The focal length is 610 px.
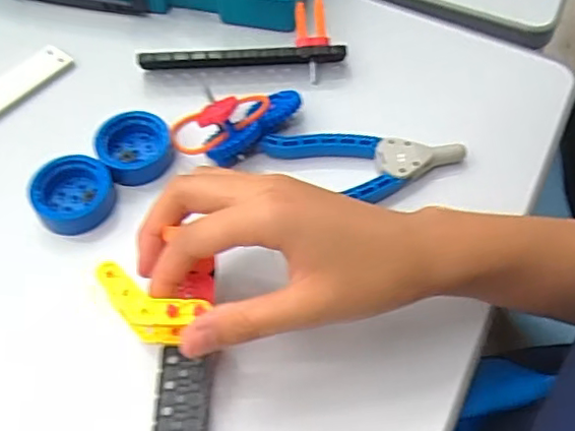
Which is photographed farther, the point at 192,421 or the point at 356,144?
the point at 356,144

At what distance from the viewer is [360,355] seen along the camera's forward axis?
33.4 cm

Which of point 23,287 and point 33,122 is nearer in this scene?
point 23,287

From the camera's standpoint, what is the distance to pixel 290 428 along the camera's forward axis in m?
0.31

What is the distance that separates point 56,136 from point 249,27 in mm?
169

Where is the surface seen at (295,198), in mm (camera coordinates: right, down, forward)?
(3, -8, 278)

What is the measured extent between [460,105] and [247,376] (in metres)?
0.26

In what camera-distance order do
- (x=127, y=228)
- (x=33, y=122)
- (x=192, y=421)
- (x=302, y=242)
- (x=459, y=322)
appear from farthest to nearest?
1. (x=33, y=122)
2. (x=127, y=228)
3. (x=459, y=322)
4. (x=192, y=421)
5. (x=302, y=242)

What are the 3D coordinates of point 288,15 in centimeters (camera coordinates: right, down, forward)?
(0.0, -15.2, 46.5)

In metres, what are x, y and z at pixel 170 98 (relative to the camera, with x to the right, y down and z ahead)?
(-0.086, -0.086, 0.449)

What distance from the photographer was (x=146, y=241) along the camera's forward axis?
0.31 m

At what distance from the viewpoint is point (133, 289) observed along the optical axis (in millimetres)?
291

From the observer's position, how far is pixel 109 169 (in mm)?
387

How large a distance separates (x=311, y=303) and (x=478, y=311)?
0.12 meters

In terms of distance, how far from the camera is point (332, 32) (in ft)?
1.56

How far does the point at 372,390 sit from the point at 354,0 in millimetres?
321

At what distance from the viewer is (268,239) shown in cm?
27.7

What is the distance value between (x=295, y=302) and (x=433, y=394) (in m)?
0.10

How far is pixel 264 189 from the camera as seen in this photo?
28.5 centimetres

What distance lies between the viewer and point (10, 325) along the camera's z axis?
1.156ft

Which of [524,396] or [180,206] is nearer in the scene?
[180,206]

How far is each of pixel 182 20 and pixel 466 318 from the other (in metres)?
0.32

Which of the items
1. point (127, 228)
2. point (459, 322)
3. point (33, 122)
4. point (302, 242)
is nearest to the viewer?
point (302, 242)
